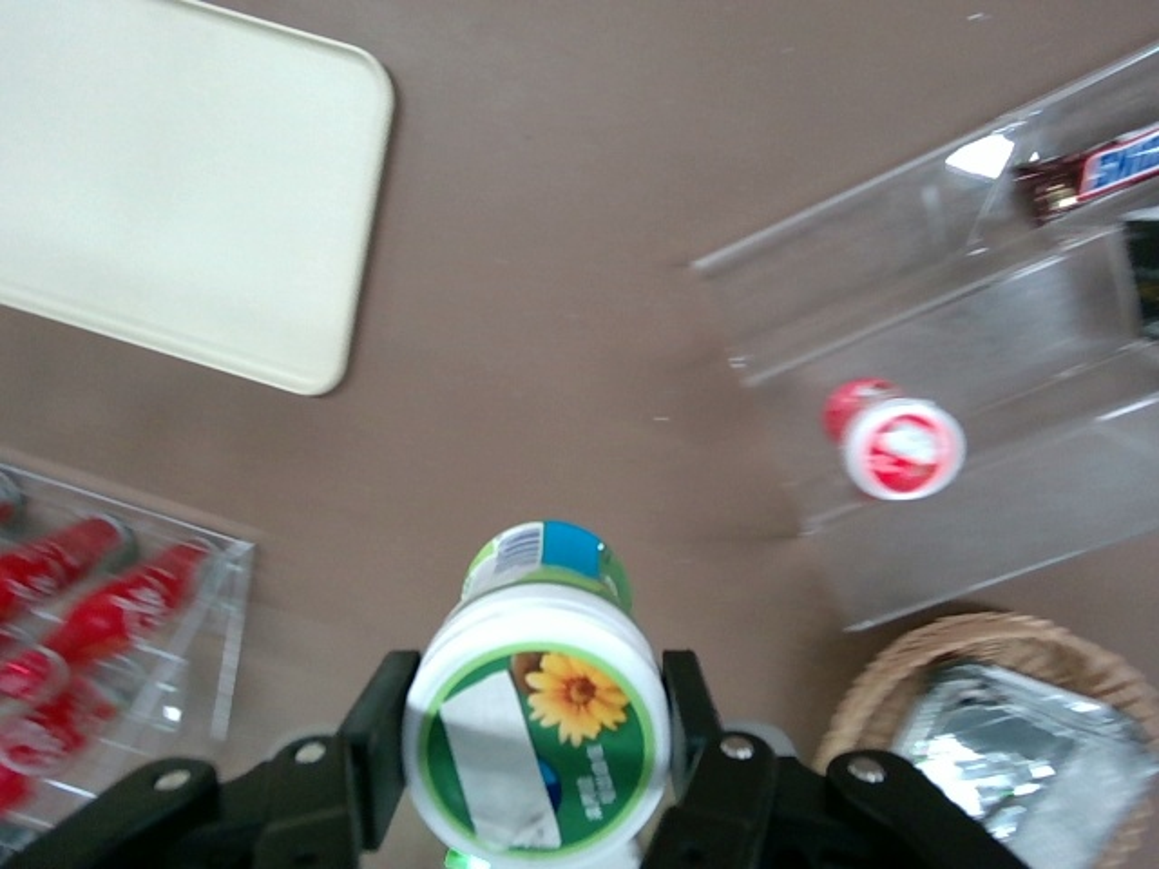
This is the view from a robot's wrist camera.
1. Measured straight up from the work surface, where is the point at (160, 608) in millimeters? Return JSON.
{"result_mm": 99}
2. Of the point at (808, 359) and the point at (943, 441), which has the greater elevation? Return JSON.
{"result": "point at (943, 441)"}
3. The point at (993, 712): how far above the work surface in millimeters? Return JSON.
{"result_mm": 86}
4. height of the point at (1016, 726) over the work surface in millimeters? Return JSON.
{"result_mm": 72}
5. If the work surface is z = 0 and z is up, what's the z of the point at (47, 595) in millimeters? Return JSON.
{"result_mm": 106}
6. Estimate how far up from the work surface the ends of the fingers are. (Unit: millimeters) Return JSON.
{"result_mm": 413}
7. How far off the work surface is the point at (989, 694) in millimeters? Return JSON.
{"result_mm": 83}
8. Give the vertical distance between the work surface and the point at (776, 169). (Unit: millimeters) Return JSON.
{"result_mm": 0}
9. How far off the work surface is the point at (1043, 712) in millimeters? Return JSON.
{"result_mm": 82}
